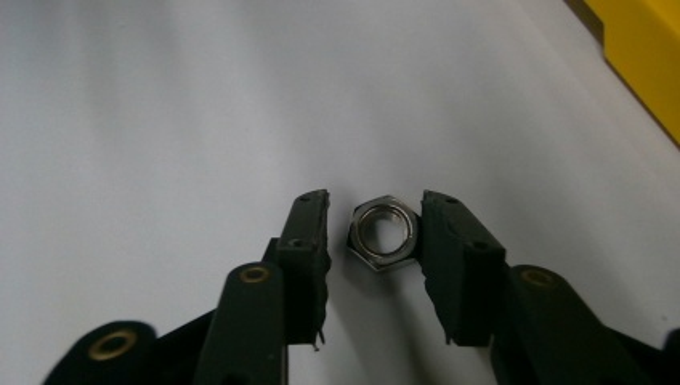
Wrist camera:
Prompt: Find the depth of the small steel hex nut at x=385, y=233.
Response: 10.7 cm

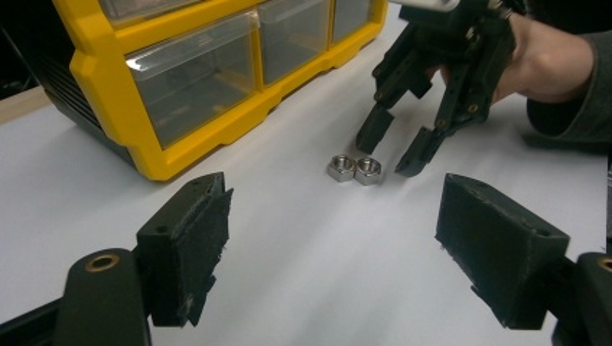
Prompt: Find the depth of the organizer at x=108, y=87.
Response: 18.2 cm

